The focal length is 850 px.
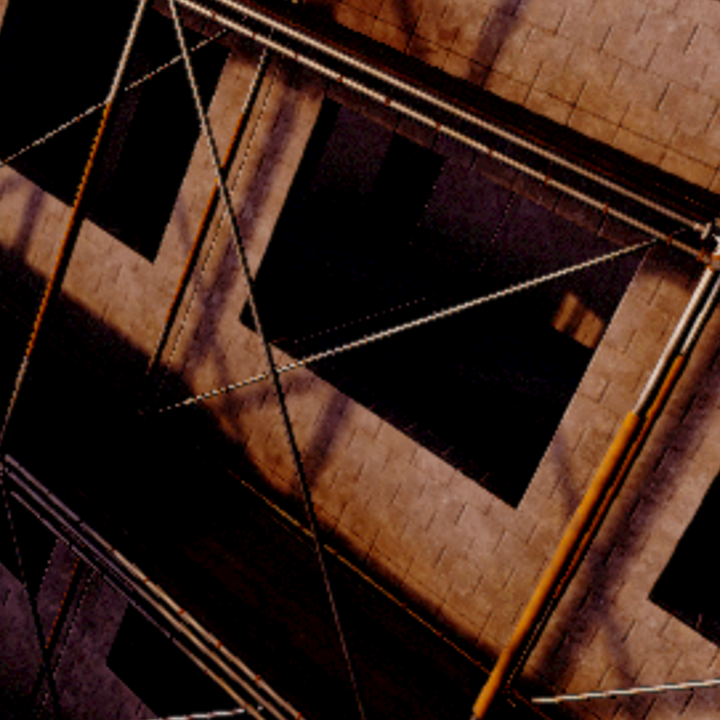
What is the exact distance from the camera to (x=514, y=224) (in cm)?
1456

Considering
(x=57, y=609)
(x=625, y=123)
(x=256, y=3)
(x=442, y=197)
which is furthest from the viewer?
(x=442, y=197)

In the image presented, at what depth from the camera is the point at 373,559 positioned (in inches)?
299

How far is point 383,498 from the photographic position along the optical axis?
7.41 metres

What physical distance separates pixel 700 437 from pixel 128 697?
6349 millimetres

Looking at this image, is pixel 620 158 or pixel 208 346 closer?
pixel 620 158

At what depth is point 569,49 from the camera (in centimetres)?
582

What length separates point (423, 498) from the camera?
7.22 meters

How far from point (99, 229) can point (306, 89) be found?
2762 millimetres

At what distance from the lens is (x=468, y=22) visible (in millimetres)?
6146

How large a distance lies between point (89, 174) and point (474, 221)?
9858 mm

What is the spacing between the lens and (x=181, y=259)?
26.2ft

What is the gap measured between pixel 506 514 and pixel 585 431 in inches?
37.7

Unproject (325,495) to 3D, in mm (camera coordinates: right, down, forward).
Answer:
(-279, 1090, 7701)

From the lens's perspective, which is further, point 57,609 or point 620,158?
point 57,609

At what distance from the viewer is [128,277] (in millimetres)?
8364

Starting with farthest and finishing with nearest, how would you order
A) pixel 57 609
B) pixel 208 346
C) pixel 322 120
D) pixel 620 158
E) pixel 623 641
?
pixel 57 609 → pixel 208 346 → pixel 322 120 → pixel 623 641 → pixel 620 158

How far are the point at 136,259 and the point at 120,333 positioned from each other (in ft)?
2.54

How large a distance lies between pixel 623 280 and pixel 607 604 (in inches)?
325

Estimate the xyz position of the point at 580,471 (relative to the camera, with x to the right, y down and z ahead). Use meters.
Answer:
(1.64, 0.77, 6.50)

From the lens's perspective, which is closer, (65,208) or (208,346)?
(208,346)

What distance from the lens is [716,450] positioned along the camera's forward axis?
598 centimetres

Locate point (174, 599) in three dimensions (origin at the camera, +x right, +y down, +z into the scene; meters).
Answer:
(-1.26, 1.57, 6.35)
